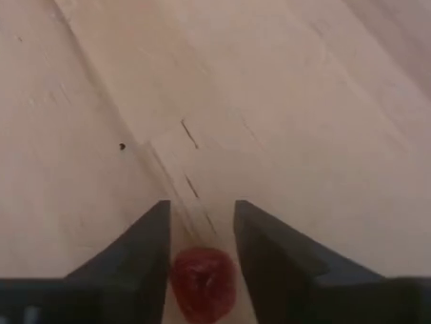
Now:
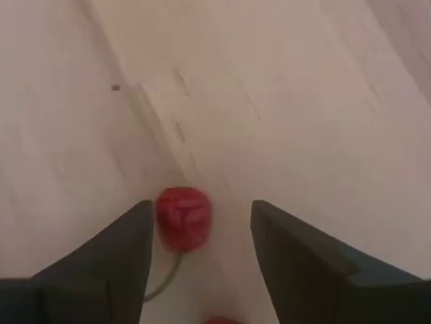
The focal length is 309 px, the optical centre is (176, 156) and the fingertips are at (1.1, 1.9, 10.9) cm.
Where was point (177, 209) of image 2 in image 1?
[195, 273]
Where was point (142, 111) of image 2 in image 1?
[151, 169]
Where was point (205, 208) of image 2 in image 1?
[225, 272]
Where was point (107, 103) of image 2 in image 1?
[115, 163]
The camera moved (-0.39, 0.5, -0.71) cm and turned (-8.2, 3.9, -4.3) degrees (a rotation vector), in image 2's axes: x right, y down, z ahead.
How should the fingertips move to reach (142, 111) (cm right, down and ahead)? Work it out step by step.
Match in image 1: (151, 169)
Lens distortion: small
With the camera's turn undone = (151, 169) rotated by (8.2, -3.9, 4.3) degrees = (130, 122)
Parallax in x = 130 - 142 = -12 px
Pixels from centre = 130 - 176 = -46 px
Depth = (focal length * move right - pixels from centre * move ahead) / parallax = (309 * (-0.39) - (-46) * (-0.71)) / (-12) = (-120.51 - 32.66) / (-12) = -153.17 / (-12) = 12.8 cm
Right of the camera = (x - centre x) * depth / focal length = (142 - 176) * 12.8 / 309 = -1.4 cm
Down from the camera = (y - centre y) * depth / focal length = (111 - 156) * 12.8 / 309 = -1.9 cm
From the fingertips = (right, down, depth) - fingertips = (-1.4, -1.9, 12.8) - (1.1, 1.9, 10.9) = (-2.5, -3.8, 1.9) cm
If I closed now, would that point be between the fingertips? no
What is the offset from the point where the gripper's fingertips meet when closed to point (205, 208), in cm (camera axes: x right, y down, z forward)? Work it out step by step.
Match in image 1: (225, 272)
Lens distortion: small
With the camera's turn undone = (225, 272) rotated by (8.2, -3.9, 4.3) degrees = (195, 226)
Parallax in y = 226 - 208 = 18 px
Pixels from centre = 226 - 156 = 70 px
Depth = (focal length * move down - pixels from centre * move ahead) / parallax = (309 * 0.5 - 70 * (-0.71)) / 18 = (154.5 - (-49.7)) / 18 = 204.2 / 18 = 11.3 cm
Right of the camera = (x - centre x) * depth / focal length = (205 - 176) * 11.3 / 309 = 1.1 cm
Down from the camera = (y - centre y) * depth / focal length = (208 - 156) * 11.3 / 309 = 1.9 cm
From the fingertips = (right, down, depth) - fingertips = (1.1, 1.9, 11.3) - (1.1, 1.9, 10.9) = (0.0, 0.0, 0.4) cm
If I closed now, would that point be between the fingertips? yes
